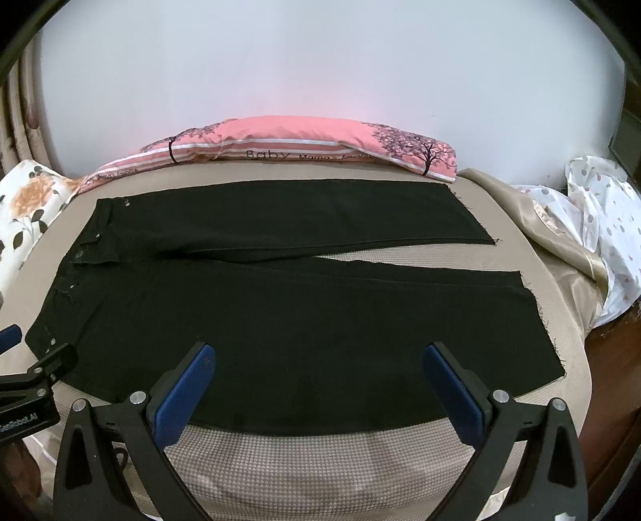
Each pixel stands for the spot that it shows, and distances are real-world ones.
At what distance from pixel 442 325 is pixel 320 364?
14.4cm

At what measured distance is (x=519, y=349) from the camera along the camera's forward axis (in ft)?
0.733

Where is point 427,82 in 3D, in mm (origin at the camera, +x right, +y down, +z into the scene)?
(288, -505, 468)

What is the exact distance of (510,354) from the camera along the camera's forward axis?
22.1 cm

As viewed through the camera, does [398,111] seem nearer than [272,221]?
No

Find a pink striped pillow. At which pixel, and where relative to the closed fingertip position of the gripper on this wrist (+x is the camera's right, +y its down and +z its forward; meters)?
(305, 148), offset (-0.030, -0.286, 0.327)

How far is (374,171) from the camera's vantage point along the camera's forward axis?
0.487m

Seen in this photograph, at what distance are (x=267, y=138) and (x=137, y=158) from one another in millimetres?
344

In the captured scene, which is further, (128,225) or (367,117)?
(367,117)

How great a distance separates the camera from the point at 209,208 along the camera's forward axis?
1.194 feet

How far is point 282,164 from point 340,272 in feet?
1.016

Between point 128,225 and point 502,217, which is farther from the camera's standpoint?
point 502,217

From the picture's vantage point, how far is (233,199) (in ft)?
1.257

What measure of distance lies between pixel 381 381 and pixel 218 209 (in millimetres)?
334

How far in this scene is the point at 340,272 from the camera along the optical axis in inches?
11.51

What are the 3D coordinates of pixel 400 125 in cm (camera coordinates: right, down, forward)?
(22.7, -40.8, 57.4)

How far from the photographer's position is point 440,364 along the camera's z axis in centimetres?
9.1

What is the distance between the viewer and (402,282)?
289mm
